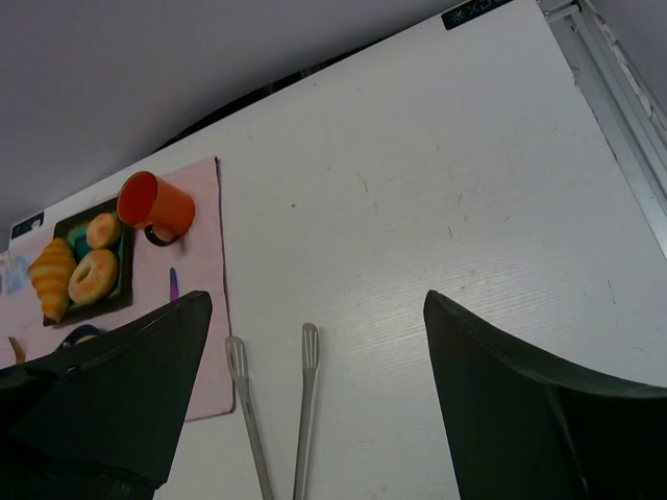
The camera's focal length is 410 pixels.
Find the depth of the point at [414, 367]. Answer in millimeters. 463 mm.
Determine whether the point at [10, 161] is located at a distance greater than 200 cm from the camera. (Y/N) N.
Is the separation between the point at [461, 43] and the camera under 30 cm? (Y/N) N.
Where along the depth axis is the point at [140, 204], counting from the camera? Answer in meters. 0.642 m.
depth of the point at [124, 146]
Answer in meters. 0.766 m.
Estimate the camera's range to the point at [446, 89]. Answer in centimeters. 54.6 cm.
